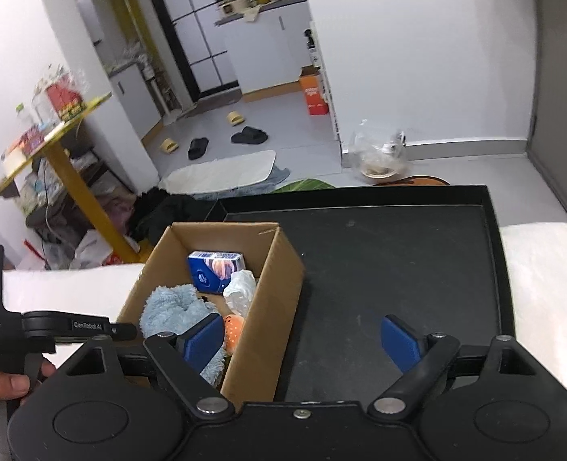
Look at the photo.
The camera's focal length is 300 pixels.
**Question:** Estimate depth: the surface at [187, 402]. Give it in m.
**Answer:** I'd estimate 0.06m.

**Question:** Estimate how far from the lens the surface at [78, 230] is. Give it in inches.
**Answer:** Estimated at 46in.

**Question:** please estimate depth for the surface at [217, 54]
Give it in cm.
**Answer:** Somewhere near 252cm.

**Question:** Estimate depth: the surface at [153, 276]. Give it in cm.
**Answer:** 32cm from the camera.

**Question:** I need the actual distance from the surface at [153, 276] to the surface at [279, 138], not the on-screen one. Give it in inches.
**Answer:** approx 58in

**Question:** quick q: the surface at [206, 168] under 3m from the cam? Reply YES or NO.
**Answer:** YES

